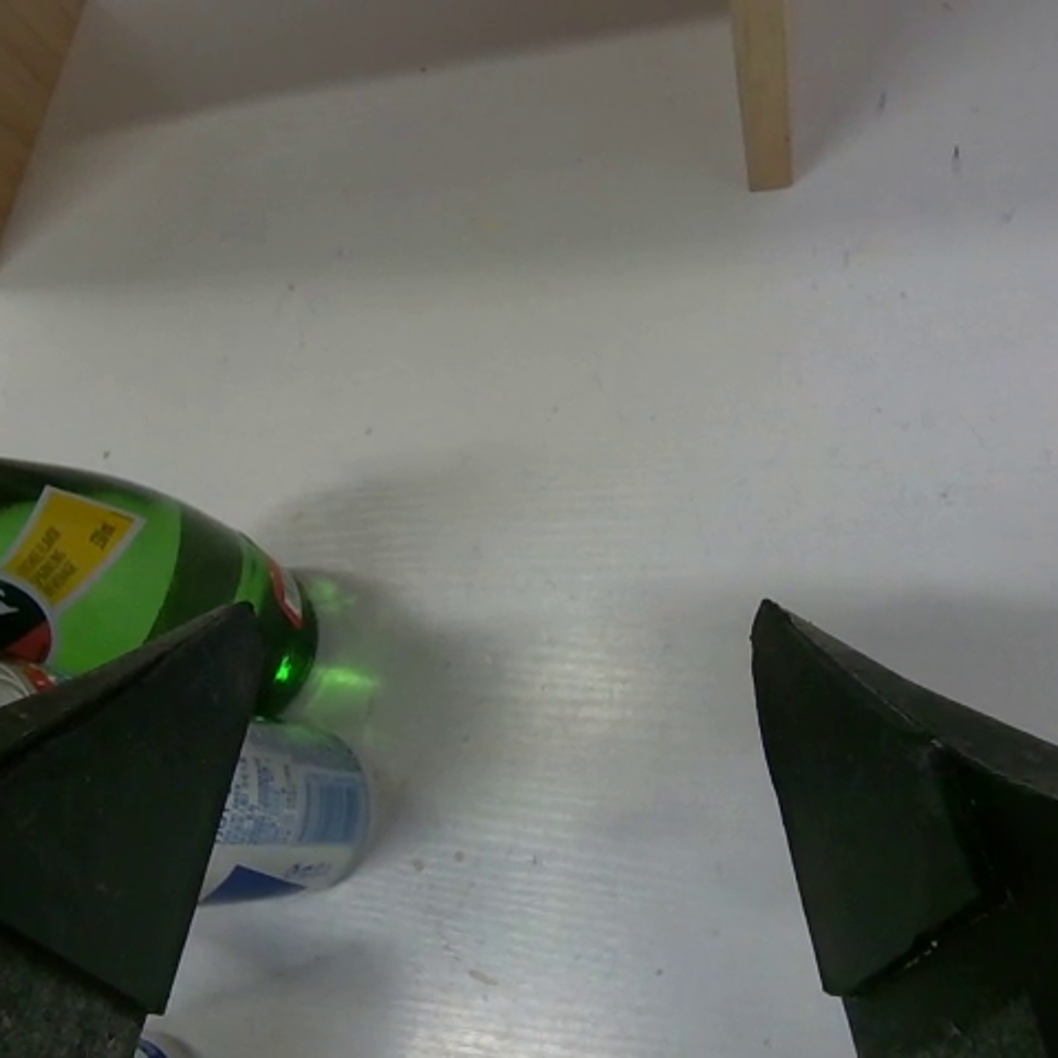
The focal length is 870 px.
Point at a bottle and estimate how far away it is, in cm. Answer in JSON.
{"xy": [56, 567], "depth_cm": 20.1}
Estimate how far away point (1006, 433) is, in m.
0.26
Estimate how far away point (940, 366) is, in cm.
26.8
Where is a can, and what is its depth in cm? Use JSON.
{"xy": [296, 821], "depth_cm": 23.3}
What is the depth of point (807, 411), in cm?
27.7
